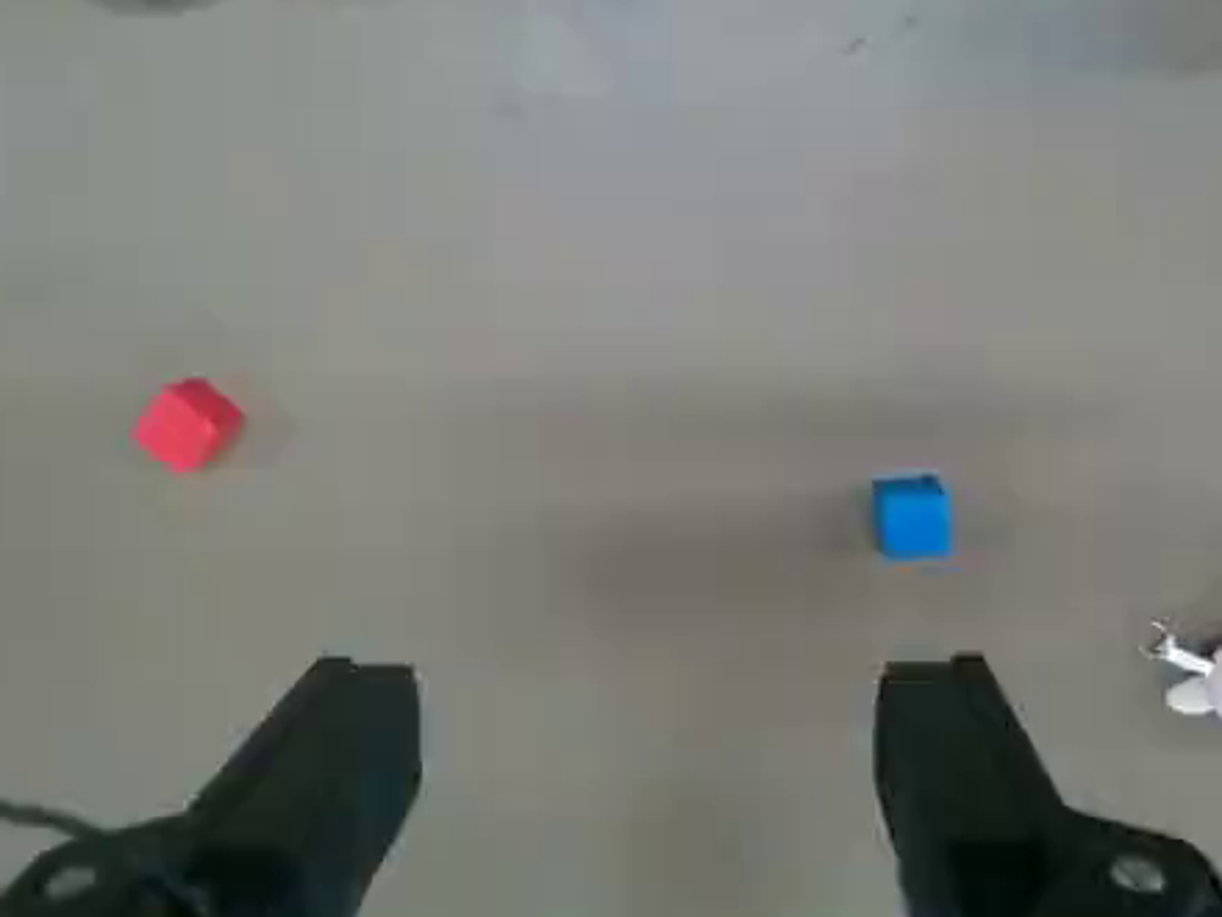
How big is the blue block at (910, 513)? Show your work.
True span ≈ 4.5 cm
Endpoints: (910, 476), (910, 559)
Span in pixels = 559 − 476 = 83 px
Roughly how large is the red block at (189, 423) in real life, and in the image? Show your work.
True span ≈ 4.5 cm
Endpoints: (158, 460), (216, 393)
Span in pixels = √((216 − 158)² + (460 − 393)²) = 89 px
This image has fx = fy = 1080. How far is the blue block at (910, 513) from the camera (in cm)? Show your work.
Distance = focal length × true span ÷ span in pixels = 1080 × 4.5 ÷ 83 = 58.6 cm
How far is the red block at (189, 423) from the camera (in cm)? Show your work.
Distance = focal length × true span ÷ span in pixels = 1080 × 4.5 ÷ 89 = 54.6 cm
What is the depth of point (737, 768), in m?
0.638
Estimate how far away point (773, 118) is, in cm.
58.1
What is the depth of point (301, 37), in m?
0.571
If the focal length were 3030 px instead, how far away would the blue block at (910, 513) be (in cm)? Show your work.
Distance = focal length × true span ÷ span in pixels = 3030 × 4.5 ÷ 83 = 164.3 cm
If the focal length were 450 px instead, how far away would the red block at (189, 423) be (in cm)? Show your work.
Distance = focal length × true span ÷ span in pixels = 450 × 4.5 ÷ 89 = 22.8 cm
